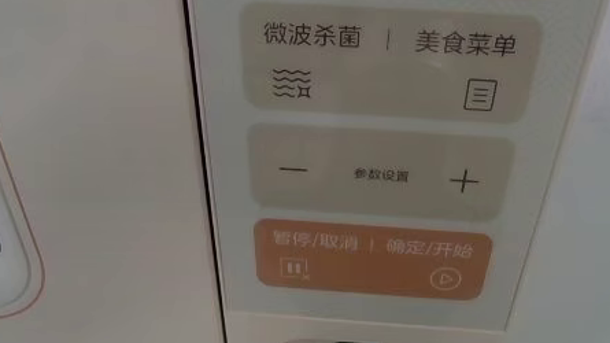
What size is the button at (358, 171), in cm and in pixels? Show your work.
Real size ≈ 5.9 cm
Opposite edges: (249, 165), (506, 180)
Size in the image = √((506 − 249)² + (180 − 165)²) = 257 px
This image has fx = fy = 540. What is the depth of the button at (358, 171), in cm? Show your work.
Distance = focal length × real size / size in the image = 540 × 5.9 / 257 = 12.4 cm
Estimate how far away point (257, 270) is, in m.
0.14
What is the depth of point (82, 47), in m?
0.11
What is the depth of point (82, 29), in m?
0.11
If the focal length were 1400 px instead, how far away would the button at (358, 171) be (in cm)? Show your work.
Distance = focal length × real size / size in the image = 1400 × 5.9 / 257 = 32.1 cm
